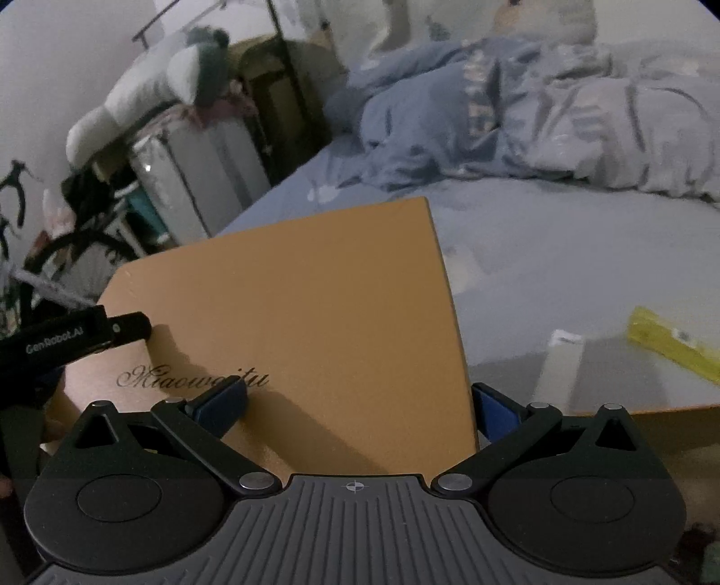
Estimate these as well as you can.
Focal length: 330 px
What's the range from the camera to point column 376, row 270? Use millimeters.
162 millimeters

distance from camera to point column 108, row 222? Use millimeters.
1106 millimeters

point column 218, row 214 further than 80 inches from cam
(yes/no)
No

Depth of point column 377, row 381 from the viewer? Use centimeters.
12.6 centimeters

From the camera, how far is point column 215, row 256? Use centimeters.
20.0 centimeters

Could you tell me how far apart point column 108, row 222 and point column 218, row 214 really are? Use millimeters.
581 millimeters

